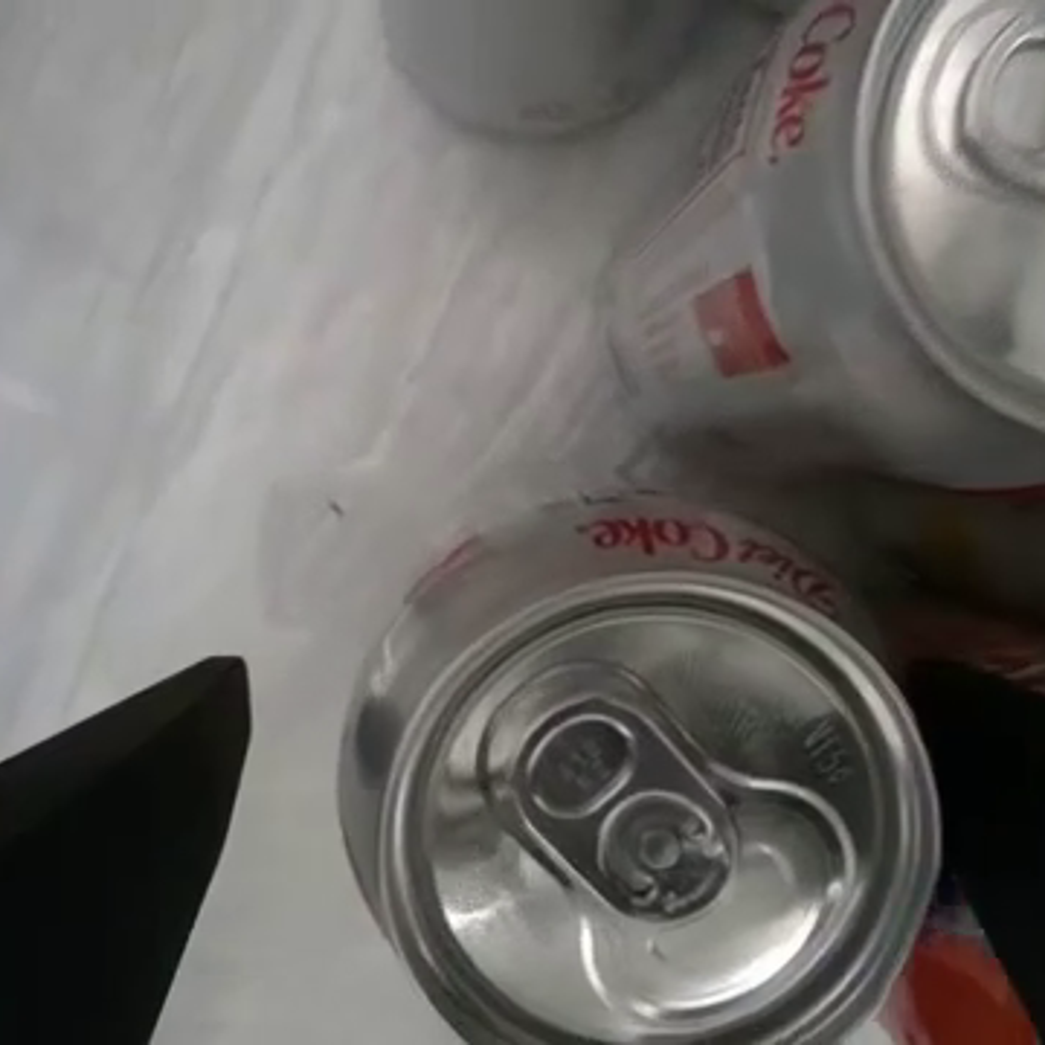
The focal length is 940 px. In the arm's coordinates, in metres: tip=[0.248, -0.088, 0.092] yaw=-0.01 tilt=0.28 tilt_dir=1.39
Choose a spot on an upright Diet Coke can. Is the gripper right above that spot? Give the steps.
Upright Diet Coke can: pixel (645, 808)
Where the gripper would land: (568, 696)
Gap right in the image ≈ 0.003 m
Gap up in the image ≈ -0.004 m
Image right, in the arm's axes = (cos(yaw), sin(yaw)) = (cos(-0.01), sin(-0.01)) = (1.000, -0.010)
Image up, in the arm's axes = (-sin(yaw), cos(yaw)) = (0.010, 1.000)
Move = gap right · image right + gap up · image up = 0.003 · (1.000, -0.010) + (-0.004) · (0.010, 1.000) = (0.003, -0.004) m
Goal = tip + move = (0.248, -0.088) + (0.003, -0.004) = (0.251, -0.092) m
Length of the move = √(0.003² + (-0.004)²) = 0.005 m
Lined up (within 0.02 m)? 0.005 < 0.02, so yes
